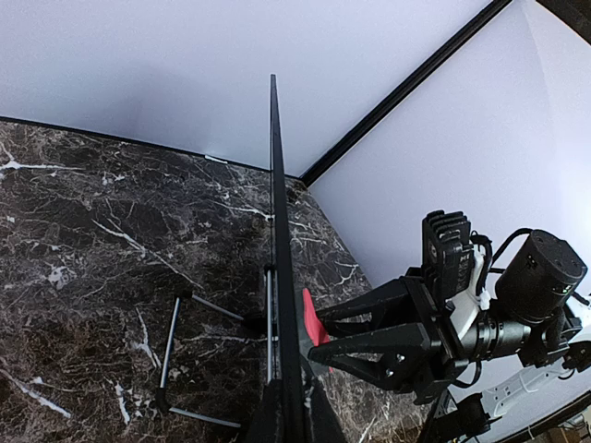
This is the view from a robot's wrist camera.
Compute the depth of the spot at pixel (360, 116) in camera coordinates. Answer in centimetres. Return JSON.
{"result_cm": 86.1}
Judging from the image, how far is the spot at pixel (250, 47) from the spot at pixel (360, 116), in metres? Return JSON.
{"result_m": 0.458}
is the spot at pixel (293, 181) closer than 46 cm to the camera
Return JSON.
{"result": false}
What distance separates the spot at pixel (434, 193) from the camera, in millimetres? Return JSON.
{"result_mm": 783}
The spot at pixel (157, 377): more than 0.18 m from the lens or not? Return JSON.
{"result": true}
